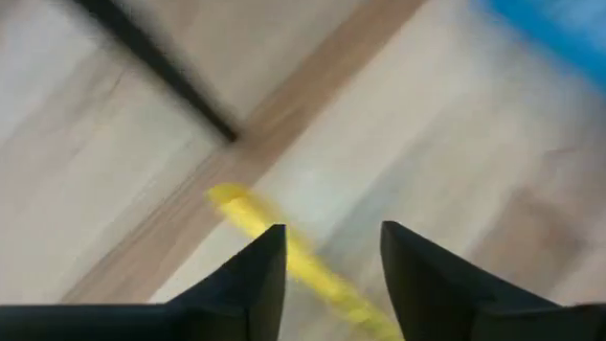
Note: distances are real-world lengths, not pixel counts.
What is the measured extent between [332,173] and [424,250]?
0.09 meters

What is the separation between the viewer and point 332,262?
16.3cm

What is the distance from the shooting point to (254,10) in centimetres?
20.3

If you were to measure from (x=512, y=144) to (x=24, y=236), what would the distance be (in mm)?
262

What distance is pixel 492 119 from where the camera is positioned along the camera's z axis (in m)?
0.17

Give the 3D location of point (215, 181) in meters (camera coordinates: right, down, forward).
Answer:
(-0.047, 0.006, 0.179)

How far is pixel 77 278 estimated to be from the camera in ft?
0.57

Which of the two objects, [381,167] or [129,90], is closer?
[381,167]

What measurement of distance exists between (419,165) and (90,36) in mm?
211

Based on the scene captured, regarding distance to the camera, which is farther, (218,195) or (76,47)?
(76,47)

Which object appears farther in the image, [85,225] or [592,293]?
[85,225]

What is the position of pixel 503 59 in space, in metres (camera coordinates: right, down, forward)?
(0.106, -0.059, 0.180)

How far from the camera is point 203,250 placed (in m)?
0.17

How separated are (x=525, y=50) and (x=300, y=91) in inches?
4.76

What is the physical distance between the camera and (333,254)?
164 millimetres

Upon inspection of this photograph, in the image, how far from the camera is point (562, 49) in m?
0.18

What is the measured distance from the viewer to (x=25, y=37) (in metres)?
0.22

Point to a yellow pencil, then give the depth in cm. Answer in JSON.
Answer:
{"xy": [244, 210], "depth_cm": 17.4}
